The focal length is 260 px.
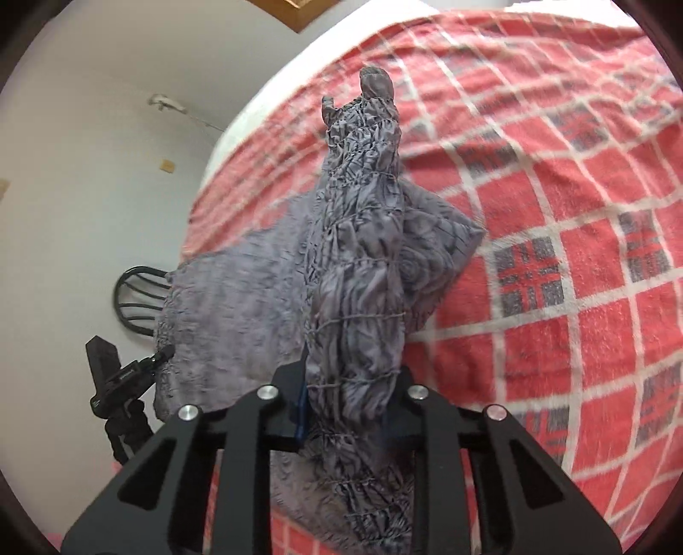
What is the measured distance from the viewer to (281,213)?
1.101 ft

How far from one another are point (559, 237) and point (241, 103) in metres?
1.89

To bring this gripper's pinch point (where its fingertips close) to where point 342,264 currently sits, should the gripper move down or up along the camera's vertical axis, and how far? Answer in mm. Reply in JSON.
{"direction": "up", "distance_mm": 41}

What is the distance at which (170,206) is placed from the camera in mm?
1257

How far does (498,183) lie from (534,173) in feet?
0.09

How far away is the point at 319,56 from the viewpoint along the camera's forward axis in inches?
18.74

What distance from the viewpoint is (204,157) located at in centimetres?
147.1

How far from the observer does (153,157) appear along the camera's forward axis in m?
1.19

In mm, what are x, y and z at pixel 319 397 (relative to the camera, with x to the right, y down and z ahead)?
(-8, 39, 80)

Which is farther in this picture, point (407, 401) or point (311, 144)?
point (311, 144)

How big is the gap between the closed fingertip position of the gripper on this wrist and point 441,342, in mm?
68

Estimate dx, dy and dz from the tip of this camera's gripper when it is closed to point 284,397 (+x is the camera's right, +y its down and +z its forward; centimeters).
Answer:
(-2.1, 0.3, -4.9)

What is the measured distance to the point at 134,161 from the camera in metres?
1.09

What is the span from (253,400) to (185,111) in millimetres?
1969

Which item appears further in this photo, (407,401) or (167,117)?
(167,117)

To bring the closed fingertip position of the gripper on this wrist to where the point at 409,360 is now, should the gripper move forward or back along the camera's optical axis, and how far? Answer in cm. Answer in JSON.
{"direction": "forward", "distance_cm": 3.9}

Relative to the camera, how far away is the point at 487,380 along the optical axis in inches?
5.07

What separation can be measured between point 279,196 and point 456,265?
0.30 metres

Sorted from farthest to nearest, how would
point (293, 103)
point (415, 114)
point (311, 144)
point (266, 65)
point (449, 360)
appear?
point (266, 65)
point (293, 103)
point (311, 144)
point (415, 114)
point (449, 360)

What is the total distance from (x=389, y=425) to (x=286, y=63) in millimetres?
1782

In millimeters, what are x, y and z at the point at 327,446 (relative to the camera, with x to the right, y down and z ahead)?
(-5, 60, 80)

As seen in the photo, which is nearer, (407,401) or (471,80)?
(407,401)

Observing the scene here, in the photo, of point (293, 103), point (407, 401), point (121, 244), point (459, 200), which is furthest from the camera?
point (121, 244)

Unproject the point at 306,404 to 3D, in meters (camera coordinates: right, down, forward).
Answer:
(-0.012, 0.042, 0.080)

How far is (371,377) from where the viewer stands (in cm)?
7.6

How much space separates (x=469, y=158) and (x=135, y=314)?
141.2 centimetres

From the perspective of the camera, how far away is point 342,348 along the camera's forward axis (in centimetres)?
7.9
